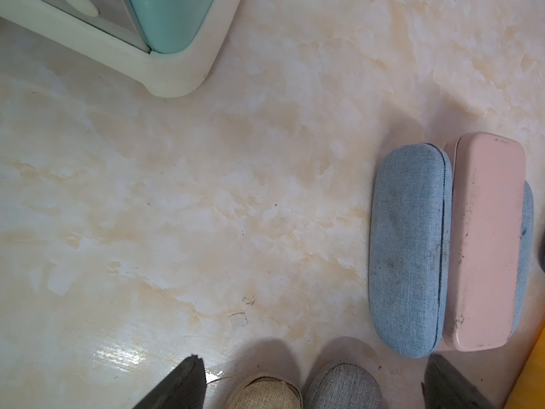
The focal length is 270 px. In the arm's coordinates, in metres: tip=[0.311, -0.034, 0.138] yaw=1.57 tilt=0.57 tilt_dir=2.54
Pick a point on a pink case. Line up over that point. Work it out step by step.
Pink case: at (488, 157)
Spot straight below the gripper: (255, 291)
Gap right in the picture: about 0.167 m
Gap up in the picture: about 0.096 m
Picture right, in the arm's axes = (cos(yaw), sin(yaw)) = (cos(1.57), sin(1.57)) = (0.001, 1.000)
Picture up, in the arm's axes = (-sin(yaw), cos(yaw)) = (-1.000, 0.001)
Move = gap right * picture right + gap up * picture up = 0.167 * (0.001, 1.000) + 0.096 * (-1.000, 0.001) = (-0.096, 0.167) m
Goal = tip + move = (0.311, -0.034) + (-0.096, 0.167) = (0.215, 0.133) m
Length of the move = sqrt((-0.096)^2 + 0.167^2) = 0.193 m
Lined up already (within 0.02 m)? 0.193 >= 0.02, so no
